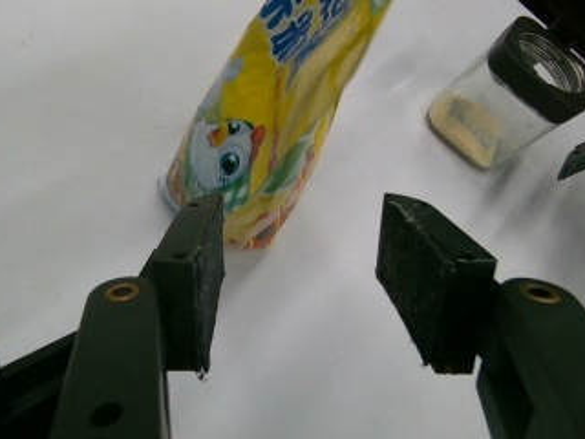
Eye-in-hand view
> If the robot turns its camera a little to the right, does the jar move toward the middle of the view?
Yes.
> If air were blown at the jar from the outside inward toward the photo's middle, which way would the jar be pushed, left or right?
Left.
